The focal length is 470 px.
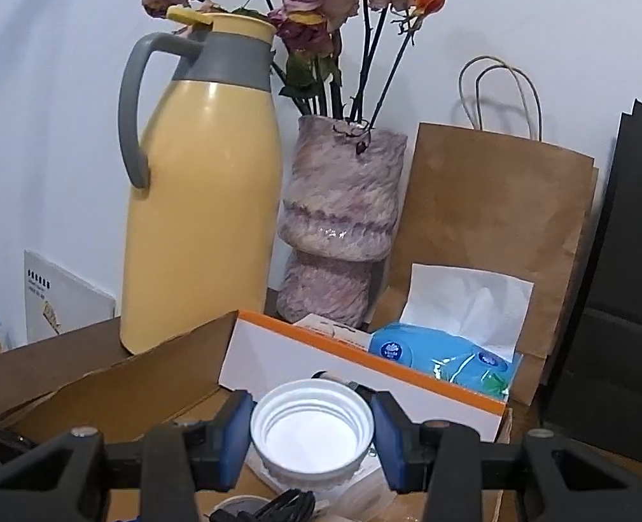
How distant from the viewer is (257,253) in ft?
1.365

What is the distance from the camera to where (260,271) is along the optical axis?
43.0 cm

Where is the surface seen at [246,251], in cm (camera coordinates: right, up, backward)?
(-6.4, 0.9, -40.4)

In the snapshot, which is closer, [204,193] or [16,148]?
[204,193]

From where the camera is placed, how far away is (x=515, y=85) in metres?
0.499

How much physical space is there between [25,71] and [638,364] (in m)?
1.438

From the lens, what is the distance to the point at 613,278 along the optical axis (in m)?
0.379

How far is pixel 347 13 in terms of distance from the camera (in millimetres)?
407

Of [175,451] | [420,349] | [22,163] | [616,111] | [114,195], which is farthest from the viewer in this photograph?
[22,163]

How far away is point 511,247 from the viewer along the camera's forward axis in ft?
1.537

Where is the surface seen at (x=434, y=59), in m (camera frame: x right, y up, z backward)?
(0.141, 0.252, -0.540)

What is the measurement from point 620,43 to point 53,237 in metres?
1.182

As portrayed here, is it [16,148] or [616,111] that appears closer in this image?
[616,111]

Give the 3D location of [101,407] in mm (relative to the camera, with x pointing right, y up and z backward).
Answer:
(-135, -88, -259)

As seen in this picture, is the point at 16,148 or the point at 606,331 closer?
the point at 606,331

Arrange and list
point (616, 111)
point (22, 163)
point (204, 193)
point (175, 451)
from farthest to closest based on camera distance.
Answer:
1. point (22, 163)
2. point (616, 111)
3. point (204, 193)
4. point (175, 451)

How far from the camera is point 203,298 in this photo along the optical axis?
39.3 centimetres

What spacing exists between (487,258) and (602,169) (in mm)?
177

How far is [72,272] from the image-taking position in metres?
1.001

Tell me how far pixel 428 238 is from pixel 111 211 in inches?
26.17

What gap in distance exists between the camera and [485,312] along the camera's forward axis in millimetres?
432

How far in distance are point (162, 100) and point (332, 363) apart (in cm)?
26.4

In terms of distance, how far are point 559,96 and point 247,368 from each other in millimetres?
448
